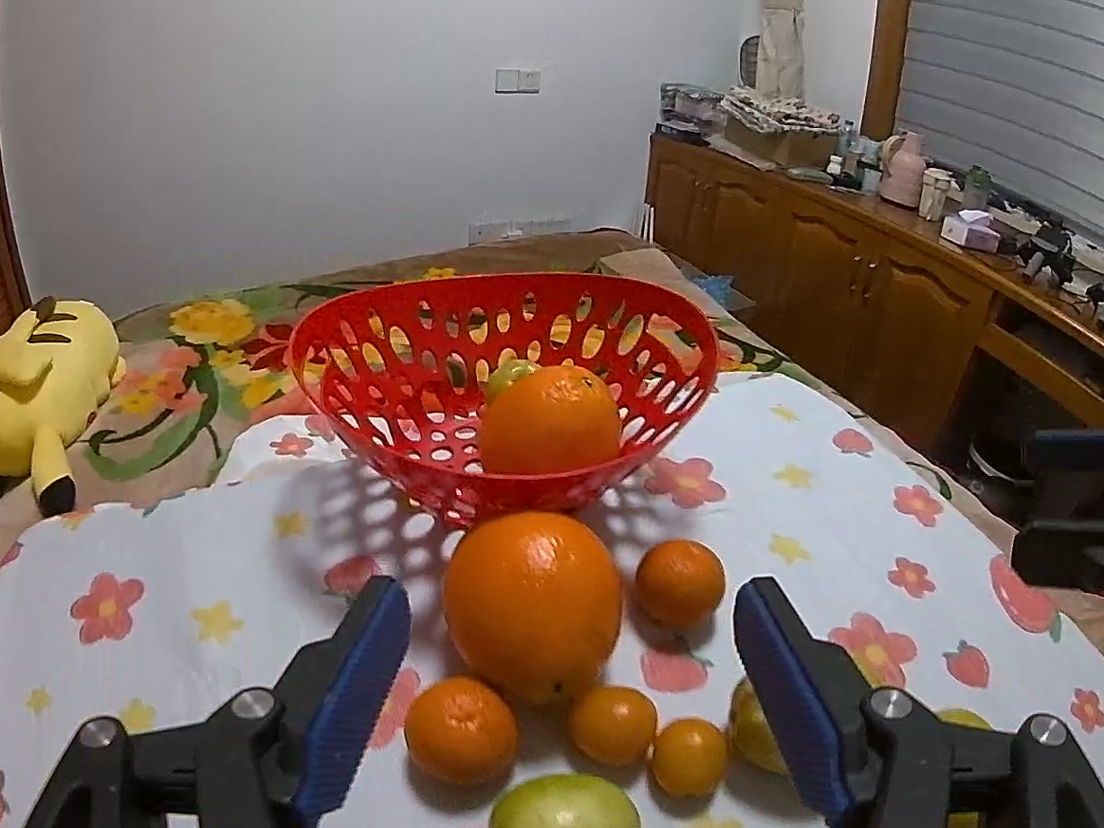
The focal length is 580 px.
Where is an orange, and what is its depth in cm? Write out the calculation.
Location: (549, 417)
Endpoints: (479, 416), (620, 416)
Size in the image = 620 - 479 = 141 px
Actual size ~ 7.8 cm
Distance = focal length * actual size / size in the image = 580 * 7.8 / 141 = 32.1 cm
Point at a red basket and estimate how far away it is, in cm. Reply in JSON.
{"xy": [390, 336], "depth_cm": 40.8}
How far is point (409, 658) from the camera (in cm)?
26.0
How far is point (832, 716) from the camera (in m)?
0.070
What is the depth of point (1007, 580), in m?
0.317
